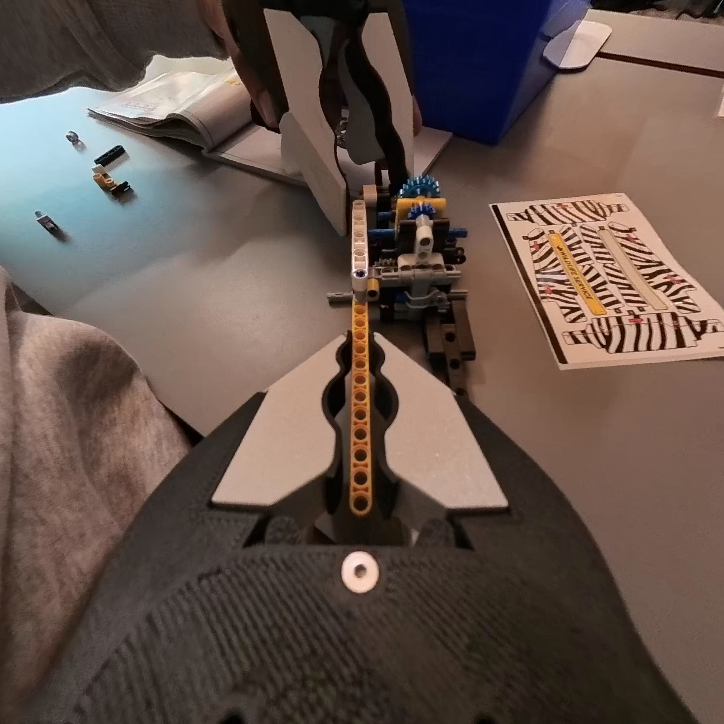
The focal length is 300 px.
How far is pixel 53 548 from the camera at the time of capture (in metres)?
0.088

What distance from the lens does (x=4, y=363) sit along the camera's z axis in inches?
4.23

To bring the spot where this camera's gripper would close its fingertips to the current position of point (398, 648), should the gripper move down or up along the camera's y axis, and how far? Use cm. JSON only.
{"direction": "down", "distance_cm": 5.4}

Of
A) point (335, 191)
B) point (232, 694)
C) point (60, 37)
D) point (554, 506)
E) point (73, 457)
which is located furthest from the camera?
point (60, 37)

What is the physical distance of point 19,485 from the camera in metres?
0.091

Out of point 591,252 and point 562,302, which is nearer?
point 562,302

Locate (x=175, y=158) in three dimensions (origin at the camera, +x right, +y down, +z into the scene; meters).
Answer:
(-0.174, -0.189, 0.283)

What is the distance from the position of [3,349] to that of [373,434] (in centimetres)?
14.7

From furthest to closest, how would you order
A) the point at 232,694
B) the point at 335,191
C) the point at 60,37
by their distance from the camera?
the point at 60,37
the point at 335,191
the point at 232,694

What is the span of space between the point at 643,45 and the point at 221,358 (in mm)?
616

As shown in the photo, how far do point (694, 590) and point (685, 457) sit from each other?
0.180ft

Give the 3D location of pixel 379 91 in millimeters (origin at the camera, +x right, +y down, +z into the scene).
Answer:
(10, -157, 176)

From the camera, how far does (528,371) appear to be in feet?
0.545

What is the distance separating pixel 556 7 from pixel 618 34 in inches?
13.05

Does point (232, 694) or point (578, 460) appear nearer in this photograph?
point (232, 694)

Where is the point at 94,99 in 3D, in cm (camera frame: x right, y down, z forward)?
(-30.7, -30.0, 34.8)

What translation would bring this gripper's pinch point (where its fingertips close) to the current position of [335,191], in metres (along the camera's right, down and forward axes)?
(-0.015, -0.081, 0.018)

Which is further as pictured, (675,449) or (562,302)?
(562,302)

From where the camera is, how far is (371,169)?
261 millimetres

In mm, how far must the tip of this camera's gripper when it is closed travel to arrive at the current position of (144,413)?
117

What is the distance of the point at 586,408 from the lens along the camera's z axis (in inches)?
6.09

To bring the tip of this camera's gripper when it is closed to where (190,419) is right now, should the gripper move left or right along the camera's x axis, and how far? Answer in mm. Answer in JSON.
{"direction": "left", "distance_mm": 90}

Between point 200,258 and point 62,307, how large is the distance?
9.1cm

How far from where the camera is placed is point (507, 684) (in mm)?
39

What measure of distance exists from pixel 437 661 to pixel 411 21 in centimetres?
36.3

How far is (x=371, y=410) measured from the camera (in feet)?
0.516

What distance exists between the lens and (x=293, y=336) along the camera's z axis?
0.182 meters
